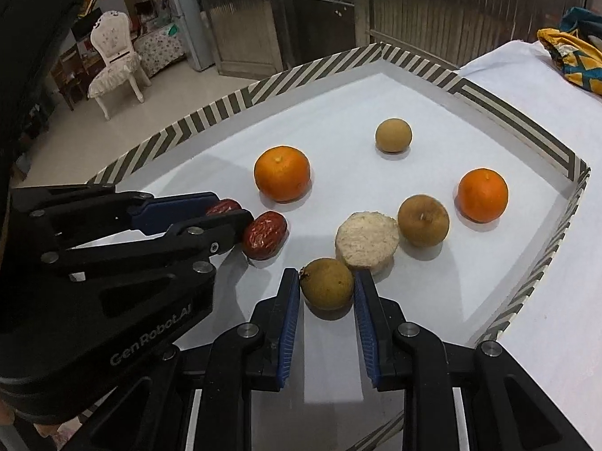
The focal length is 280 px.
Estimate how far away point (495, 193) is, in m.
0.13
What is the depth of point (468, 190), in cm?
13.8
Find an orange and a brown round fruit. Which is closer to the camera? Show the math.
Orange: at (283, 167), depth ≈ 15.1 cm
Brown round fruit: at (424, 223), depth ≈ 12.5 cm
Depths: 12.5 < 15.1
Closer: brown round fruit
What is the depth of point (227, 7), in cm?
152.1
